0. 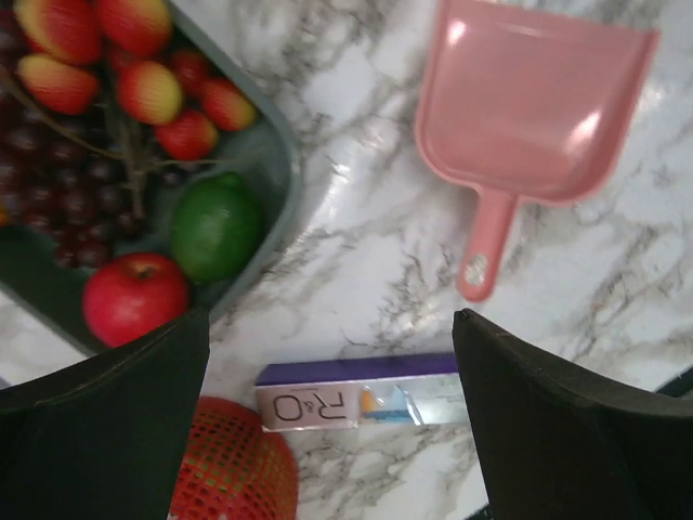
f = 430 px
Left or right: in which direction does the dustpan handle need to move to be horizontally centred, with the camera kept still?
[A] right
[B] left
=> B
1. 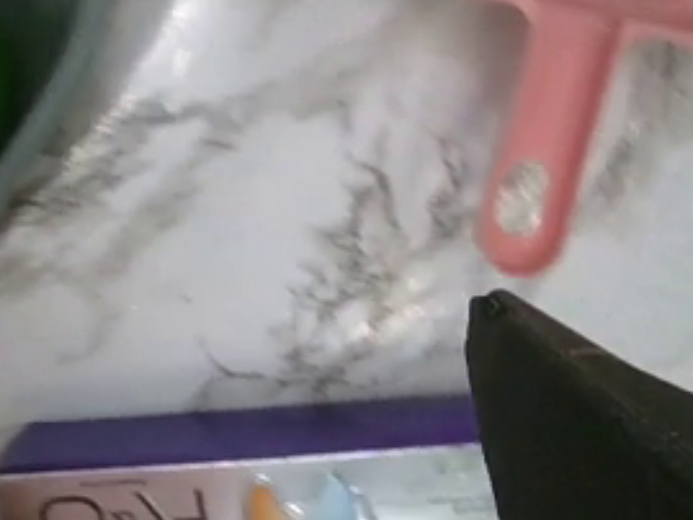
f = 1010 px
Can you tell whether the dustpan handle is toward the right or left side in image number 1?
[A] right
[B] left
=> A
